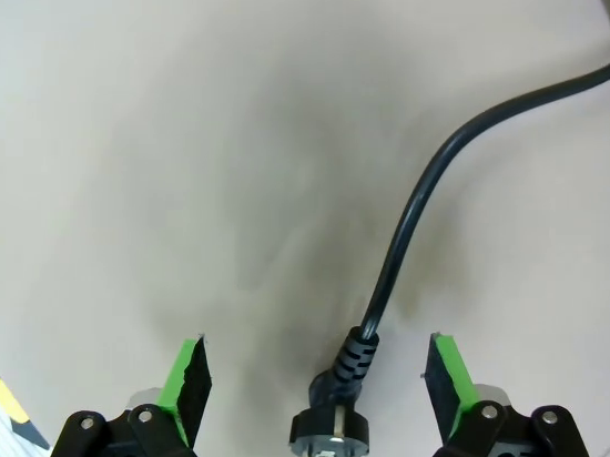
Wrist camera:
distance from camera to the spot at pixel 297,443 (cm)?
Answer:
15.6 cm
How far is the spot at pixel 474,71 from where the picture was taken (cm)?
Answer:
14.6 cm
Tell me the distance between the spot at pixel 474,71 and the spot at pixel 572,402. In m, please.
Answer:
0.194 m
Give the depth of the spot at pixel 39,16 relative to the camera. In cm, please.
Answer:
14.5 cm
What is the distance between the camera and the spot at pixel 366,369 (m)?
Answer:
0.157 m
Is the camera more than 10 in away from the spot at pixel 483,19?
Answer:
no
